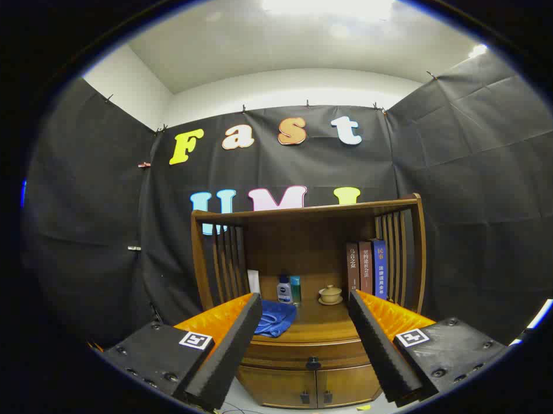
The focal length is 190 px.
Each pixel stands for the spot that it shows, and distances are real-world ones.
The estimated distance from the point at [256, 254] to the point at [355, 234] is 0.40 m.
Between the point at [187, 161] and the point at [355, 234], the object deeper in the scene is the point at [187, 161].
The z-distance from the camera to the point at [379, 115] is 1.29 m.
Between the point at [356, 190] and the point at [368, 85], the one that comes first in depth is the point at [356, 190].
